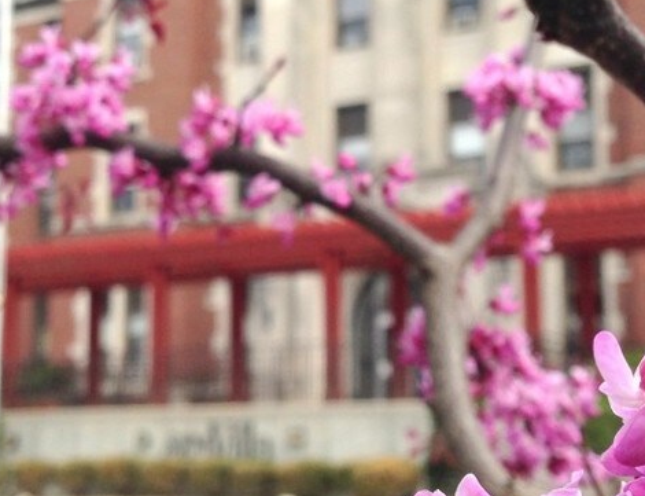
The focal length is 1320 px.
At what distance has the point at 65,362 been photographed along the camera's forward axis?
31.1m

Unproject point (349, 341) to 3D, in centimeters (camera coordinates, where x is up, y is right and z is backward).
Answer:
(-197, 57, -2825)

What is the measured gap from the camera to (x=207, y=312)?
1174 inches

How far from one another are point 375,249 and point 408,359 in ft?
64.6

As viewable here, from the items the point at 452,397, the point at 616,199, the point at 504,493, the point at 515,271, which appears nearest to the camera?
the point at 504,493

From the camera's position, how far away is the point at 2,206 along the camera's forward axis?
219 inches

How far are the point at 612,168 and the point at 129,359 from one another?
40.7 ft

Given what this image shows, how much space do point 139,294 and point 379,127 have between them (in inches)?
290

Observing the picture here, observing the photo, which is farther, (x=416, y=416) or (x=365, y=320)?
(x=365, y=320)

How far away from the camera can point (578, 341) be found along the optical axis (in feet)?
81.3

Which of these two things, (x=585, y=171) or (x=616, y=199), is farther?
(x=585, y=171)

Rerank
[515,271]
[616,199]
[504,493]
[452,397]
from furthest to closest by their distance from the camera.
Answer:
[515,271]
[616,199]
[452,397]
[504,493]

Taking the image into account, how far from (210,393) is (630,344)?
924cm

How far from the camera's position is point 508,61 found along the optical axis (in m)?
4.99

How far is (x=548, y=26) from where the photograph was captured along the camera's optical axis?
1830 millimetres

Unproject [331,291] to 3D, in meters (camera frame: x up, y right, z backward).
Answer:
(-0.82, 0.17, -24.97)

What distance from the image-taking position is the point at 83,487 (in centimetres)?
2530

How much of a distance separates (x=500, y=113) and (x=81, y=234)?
2717 cm

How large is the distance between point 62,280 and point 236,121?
2484cm

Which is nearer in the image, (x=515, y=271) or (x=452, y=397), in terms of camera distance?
(x=452, y=397)

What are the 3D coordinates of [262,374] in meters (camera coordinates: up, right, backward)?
(-2.69, -1.28, -28.47)

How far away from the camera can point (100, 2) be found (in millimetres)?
31844

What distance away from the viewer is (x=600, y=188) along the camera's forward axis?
84.1 ft
